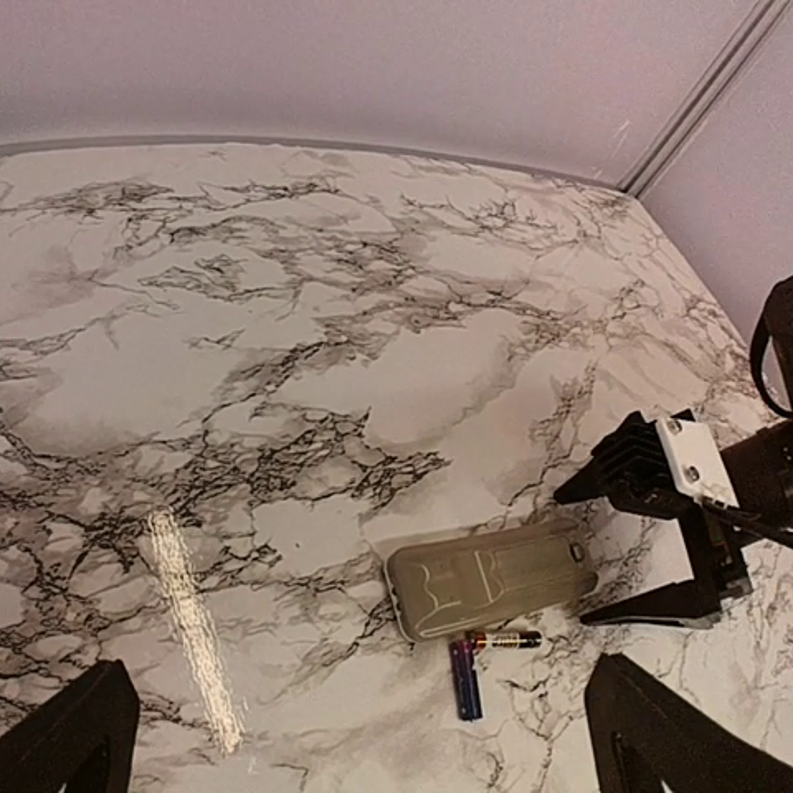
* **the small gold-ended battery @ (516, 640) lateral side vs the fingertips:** right
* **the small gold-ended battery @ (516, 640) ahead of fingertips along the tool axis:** 0.140 meters
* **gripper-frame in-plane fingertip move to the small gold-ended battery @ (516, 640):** right: 0.086 meters, down: 0.142 meters
